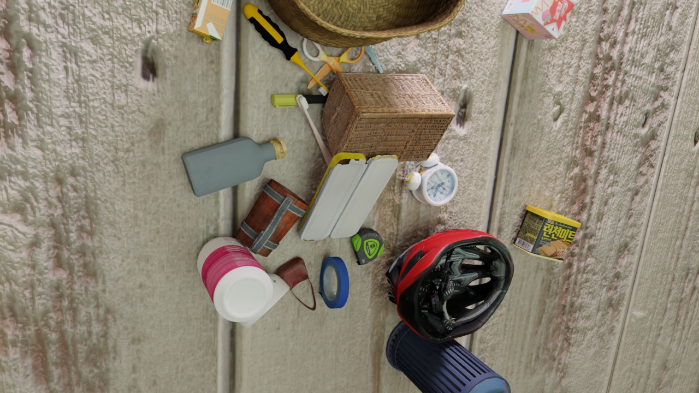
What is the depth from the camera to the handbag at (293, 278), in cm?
94.0
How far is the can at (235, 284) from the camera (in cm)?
79.2
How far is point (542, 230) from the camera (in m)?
1.13
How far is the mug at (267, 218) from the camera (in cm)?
82.8
